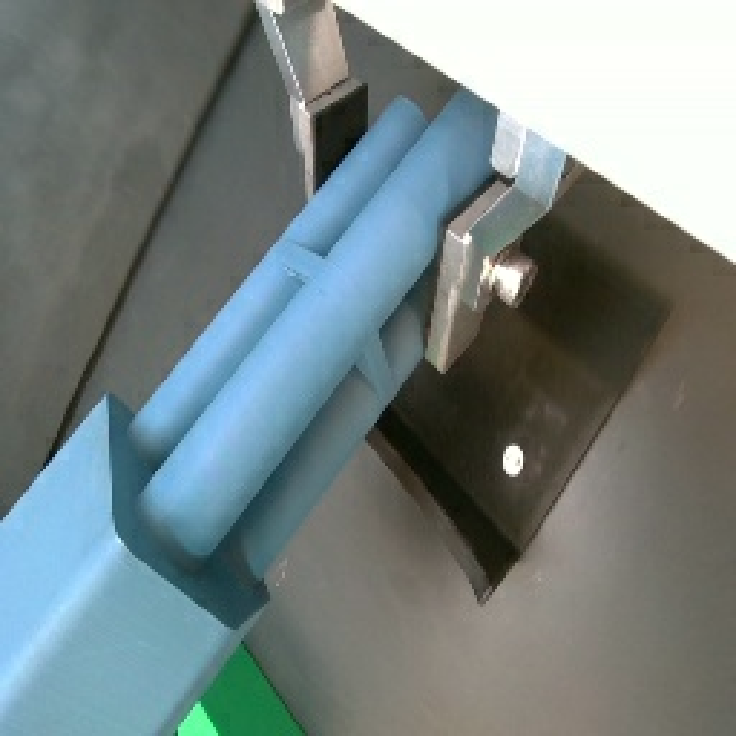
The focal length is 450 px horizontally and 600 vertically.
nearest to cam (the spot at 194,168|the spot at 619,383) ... The spot at 619,383
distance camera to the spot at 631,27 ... 59 mm
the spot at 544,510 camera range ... 209 mm
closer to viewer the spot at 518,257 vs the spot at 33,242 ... The spot at 518,257
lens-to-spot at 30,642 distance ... 83 mm
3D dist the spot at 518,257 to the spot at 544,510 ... 128 mm
